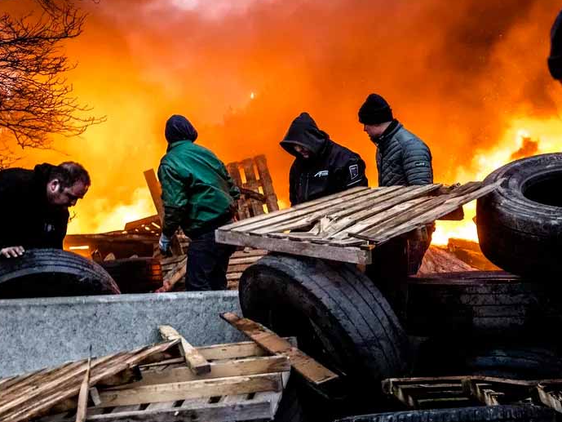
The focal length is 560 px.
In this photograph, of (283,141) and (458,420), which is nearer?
(458,420)

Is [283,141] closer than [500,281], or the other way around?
[500,281]

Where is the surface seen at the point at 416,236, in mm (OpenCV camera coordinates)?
(1042, 194, 4301)

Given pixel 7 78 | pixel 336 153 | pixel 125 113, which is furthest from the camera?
pixel 125 113

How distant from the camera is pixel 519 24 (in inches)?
646

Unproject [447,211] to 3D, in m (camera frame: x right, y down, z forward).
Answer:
(1.27, 0.01, 4.25)

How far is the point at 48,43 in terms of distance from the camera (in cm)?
859

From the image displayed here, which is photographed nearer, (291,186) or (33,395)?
(33,395)

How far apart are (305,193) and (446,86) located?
12.7 metres

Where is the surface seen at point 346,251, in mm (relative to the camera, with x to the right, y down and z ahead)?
(410, 255, 3520)

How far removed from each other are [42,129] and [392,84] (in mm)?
11658

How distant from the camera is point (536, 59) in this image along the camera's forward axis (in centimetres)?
1604

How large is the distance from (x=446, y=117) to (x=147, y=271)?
36.8 feet

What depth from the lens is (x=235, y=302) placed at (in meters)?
4.81

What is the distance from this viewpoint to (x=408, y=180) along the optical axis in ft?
18.6

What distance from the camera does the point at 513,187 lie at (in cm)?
503

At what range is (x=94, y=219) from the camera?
58.2ft

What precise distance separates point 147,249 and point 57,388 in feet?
24.0

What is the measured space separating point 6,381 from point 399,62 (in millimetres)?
15861

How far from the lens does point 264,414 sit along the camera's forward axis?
2834 millimetres

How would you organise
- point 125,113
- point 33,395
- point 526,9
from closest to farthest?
1. point 33,395
2. point 526,9
3. point 125,113

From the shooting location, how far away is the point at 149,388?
10.8 feet

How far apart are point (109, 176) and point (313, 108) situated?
24.6ft
